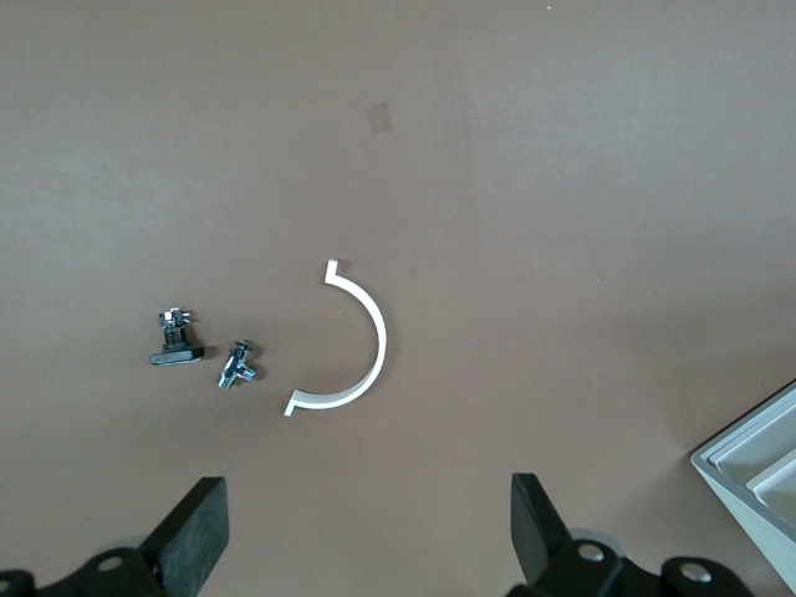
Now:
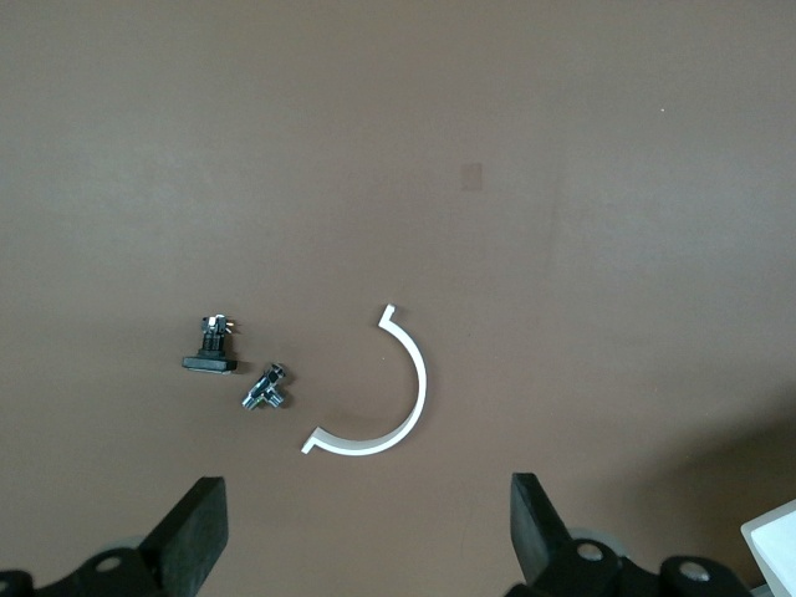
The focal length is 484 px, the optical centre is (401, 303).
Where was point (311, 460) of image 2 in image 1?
[296, 420]
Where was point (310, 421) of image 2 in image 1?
[286, 385]
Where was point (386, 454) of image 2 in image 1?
[363, 399]
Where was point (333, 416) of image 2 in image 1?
[306, 375]
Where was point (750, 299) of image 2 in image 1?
[668, 176]
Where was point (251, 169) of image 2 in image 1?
[165, 160]
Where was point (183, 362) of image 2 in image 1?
[151, 360]
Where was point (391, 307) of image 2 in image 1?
[333, 262]
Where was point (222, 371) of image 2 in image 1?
[190, 360]
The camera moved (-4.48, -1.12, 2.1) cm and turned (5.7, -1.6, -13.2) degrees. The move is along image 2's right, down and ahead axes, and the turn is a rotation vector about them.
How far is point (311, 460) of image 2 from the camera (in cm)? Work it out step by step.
Same point in image 1: (296, 420)
Lens distortion: small
Without the rotation = (296, 420) rotated by (-5.7, 1.6, 13.2) degrees = (277, 445)
Disparity in x = 277 - 311 = -34 px
Pixels from centre = 277 - 401 = -124 px
Depth = (focal length * move right - pixels from centre * move ahead) / disparity = (484 * (-4.48) - (-124) * 2.1) / (-34) = (-2168.32 - (-260.4)) / (-34) = -1907.92 / (-34) = 56.1 cm
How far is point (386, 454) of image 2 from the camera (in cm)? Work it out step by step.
Same point in image 1: (363, 399)
Lens distortion: small
Without the rotation = (363, 399) rotated by (-5.7, 1.6, 13.2) degrees = (349, 439)
Disparity in x = 349 - 386 = -37 px
Pixels from centre = 349 - 401 = -52 px
Depth = (focal length * move right - pixels from centre * move ahead) / disparity = (484 * (-4.48) - (-52) * 2.1) / (-37) = (-2168.32 - (-109.2)) / (-37) = -2059.12 / (-37) = 55.7 cm
